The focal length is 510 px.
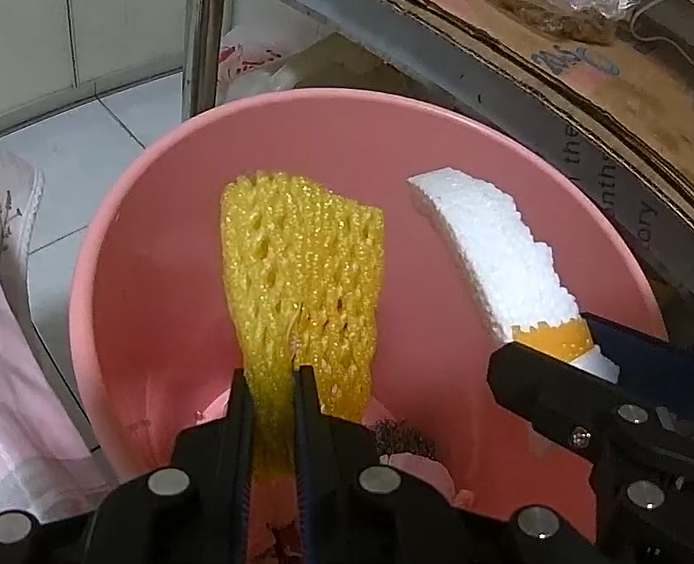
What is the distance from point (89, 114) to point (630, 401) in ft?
3.447

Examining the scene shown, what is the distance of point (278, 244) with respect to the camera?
4.88 inches

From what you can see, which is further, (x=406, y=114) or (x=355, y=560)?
(x=406, y=114)

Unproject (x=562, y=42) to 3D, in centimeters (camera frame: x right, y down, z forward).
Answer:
(14.2, -14.8, 28.1)

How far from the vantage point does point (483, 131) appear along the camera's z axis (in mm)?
237

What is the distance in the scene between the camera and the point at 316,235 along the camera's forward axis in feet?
0.429

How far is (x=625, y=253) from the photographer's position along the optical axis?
0.207m

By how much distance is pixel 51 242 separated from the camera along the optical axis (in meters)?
0.715

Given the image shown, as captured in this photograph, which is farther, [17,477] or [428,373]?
[428,373]

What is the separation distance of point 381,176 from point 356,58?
0.252 metres

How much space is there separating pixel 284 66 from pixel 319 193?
0.349m

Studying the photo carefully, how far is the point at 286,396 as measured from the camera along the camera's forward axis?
0.115m

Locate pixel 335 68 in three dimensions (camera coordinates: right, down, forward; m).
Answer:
(-0.007, -0.199, 0.451)

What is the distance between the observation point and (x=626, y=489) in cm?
7.3

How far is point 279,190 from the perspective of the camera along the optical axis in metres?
0.128

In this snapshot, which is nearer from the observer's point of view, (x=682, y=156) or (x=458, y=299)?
(x=682, y=156)

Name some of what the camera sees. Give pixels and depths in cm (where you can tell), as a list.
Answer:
- pink bucket [104, 274]: 14.7 cm
- yellow foam net [304, 274]

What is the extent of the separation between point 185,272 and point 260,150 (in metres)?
0.066
